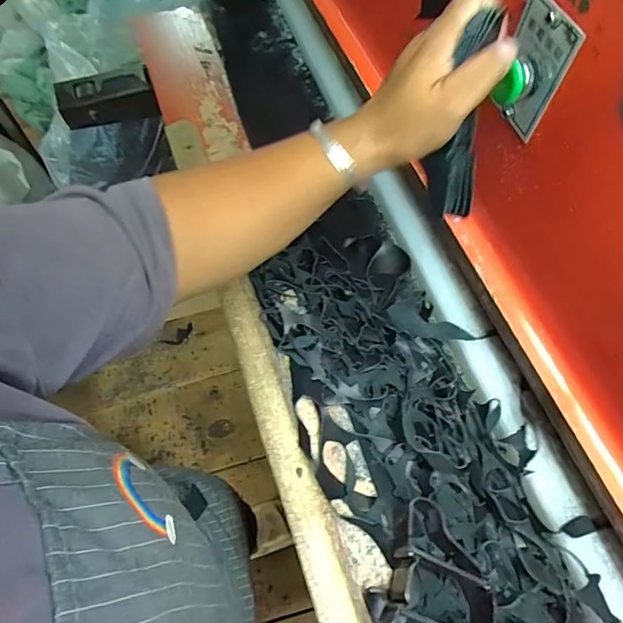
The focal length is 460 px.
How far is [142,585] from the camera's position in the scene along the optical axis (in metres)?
0.223

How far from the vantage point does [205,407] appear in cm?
134.2

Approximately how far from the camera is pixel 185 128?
22.65 inches

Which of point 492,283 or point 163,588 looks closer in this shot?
point 163,588

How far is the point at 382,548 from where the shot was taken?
0.415 m

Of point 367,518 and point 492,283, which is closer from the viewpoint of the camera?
point 367,518

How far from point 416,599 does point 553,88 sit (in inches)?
17.04

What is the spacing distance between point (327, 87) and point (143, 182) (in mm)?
588

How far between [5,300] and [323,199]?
0.215 metres

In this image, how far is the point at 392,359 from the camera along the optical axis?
19.88 inches

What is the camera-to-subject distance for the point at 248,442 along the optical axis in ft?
4.309

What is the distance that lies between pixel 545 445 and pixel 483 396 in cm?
7.2

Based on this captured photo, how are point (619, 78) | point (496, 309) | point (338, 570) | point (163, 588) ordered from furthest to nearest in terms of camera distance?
point (496, 309) → point (338, 570) → point (619, 78) → point (163, 588)

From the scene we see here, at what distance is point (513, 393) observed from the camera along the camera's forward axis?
47.0 cm

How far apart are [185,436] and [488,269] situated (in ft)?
3.521

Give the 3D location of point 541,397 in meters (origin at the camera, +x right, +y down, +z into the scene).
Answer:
(0.216, 0.080, 0.428)

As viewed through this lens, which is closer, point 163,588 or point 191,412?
point 163,588

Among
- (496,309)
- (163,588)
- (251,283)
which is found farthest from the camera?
(251,283)

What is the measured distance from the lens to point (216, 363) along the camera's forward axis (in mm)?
1412

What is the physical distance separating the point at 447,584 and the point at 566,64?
43.3cm

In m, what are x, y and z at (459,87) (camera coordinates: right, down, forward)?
(0.092, -0.139, 0.283)

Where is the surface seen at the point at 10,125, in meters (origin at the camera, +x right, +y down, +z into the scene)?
(-0.886, -0.549, 1.347)

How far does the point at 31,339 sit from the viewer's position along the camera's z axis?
0.249 m
